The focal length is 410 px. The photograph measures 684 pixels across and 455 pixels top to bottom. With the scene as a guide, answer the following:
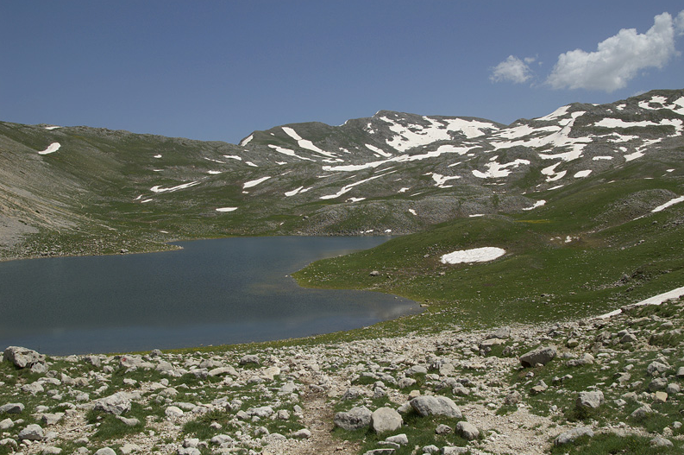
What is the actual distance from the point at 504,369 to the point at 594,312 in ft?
60.7

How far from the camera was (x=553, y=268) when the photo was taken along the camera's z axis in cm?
5455

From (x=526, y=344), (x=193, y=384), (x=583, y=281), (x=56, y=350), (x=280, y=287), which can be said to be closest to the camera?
(x=193, y=384)

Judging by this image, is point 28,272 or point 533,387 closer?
point 533,387

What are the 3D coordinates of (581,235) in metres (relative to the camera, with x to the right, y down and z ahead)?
(44.77, 1.49, 75.66)

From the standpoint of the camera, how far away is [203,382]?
2039 cm

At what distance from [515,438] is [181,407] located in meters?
12.6

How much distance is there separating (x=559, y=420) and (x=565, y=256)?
1986 inches

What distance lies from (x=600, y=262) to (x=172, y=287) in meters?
59.4

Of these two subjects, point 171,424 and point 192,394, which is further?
point 192,394

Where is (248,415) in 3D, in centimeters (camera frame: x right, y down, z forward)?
(-360, 728, 1570)

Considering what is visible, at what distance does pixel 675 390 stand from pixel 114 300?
58.9 meters

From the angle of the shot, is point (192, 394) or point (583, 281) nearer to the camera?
point (192, 394)

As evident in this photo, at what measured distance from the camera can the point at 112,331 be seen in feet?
139

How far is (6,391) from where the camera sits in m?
17.0

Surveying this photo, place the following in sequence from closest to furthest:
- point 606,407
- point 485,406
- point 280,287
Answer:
1. point 606,407
2. point 485,406
3. point 280,287

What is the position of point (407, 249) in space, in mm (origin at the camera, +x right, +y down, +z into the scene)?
(12327, 4097, 76265)

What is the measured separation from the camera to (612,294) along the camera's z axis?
3722 cm

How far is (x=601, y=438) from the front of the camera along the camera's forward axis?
12.0 metres

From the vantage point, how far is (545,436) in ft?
43.8

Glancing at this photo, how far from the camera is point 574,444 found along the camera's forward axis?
39.8 ft

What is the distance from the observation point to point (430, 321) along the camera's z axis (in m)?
41.1

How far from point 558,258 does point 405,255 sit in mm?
25170
